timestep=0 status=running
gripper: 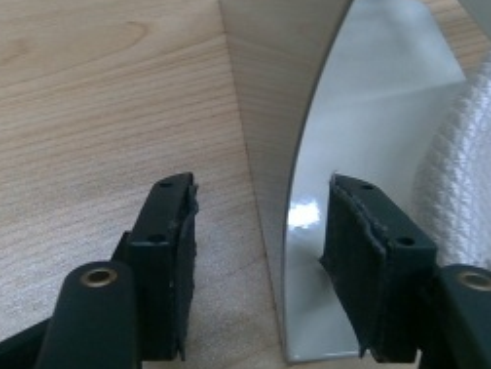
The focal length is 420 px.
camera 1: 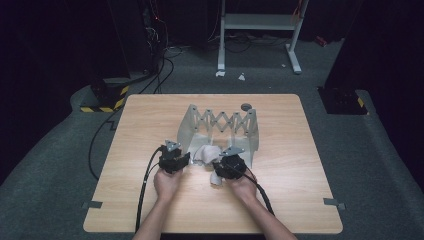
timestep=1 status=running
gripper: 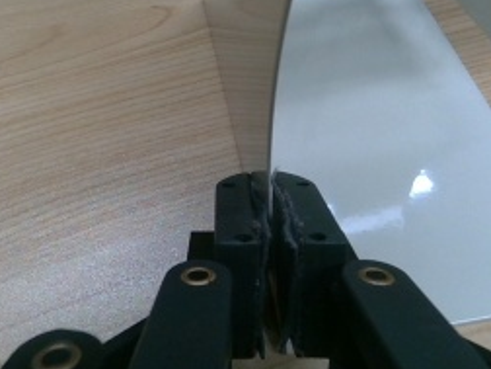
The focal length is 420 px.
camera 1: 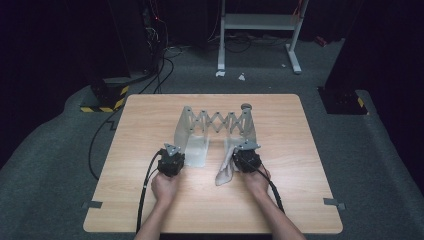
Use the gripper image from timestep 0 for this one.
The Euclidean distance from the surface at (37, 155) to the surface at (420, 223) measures 0.108 m.
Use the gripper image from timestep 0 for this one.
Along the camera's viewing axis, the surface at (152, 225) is 0.073 m out.
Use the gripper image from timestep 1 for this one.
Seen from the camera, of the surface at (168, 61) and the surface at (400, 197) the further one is the surface at (168, 61).
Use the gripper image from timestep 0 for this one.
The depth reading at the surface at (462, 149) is 0.116 m.
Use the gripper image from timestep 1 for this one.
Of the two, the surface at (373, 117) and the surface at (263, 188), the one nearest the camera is the surface at (263, 188).
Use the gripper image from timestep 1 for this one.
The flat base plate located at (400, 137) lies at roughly 0.136 m from the camera.
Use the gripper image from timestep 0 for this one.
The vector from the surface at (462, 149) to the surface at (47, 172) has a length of 0.114 m.
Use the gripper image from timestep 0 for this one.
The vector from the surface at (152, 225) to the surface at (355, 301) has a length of 0.040 m.
